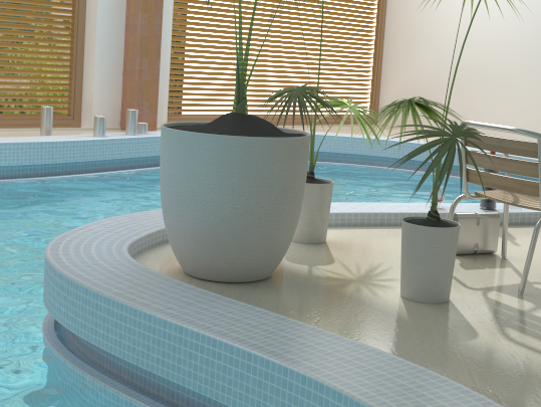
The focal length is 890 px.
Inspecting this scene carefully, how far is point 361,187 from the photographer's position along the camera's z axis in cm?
877

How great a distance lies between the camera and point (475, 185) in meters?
9.47

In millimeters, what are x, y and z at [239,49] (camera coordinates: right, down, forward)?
(-135, -667, 3840)

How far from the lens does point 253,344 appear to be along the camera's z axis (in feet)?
9.25

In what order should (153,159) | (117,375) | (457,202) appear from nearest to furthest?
(117,375) < (457,202) < (153,159)

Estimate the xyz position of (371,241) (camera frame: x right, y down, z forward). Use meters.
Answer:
(0.56, 0.21, 4.90)

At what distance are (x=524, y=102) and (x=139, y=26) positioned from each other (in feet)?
17.8

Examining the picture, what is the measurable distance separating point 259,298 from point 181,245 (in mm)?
434

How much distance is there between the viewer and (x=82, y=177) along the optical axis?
8.24 m

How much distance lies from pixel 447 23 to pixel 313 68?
6.77 feet

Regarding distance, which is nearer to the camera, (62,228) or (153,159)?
(62,228)

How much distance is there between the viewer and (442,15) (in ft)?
42.2

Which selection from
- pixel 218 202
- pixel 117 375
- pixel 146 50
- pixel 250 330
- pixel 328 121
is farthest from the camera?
pixel 328 121

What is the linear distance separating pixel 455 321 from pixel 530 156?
95 centimetres

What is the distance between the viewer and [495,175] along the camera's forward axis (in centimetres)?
420

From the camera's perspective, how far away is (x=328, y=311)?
11.6 ft

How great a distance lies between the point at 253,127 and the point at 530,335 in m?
1.40

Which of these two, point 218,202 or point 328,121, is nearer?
point 218,202

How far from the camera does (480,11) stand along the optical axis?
12408 mm

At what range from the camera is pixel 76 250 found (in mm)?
3914

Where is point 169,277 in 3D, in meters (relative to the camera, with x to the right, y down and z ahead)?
(-0.40, 0.29, 3.56)

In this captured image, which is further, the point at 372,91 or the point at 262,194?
the point at 372,91

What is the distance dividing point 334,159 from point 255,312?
25.0 feet
